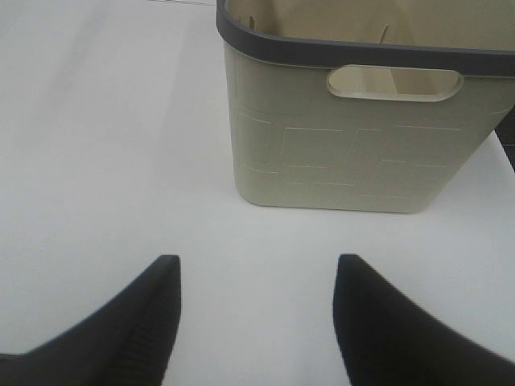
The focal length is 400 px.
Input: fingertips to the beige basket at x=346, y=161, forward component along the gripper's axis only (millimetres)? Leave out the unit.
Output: 235
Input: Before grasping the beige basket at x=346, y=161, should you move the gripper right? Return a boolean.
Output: True
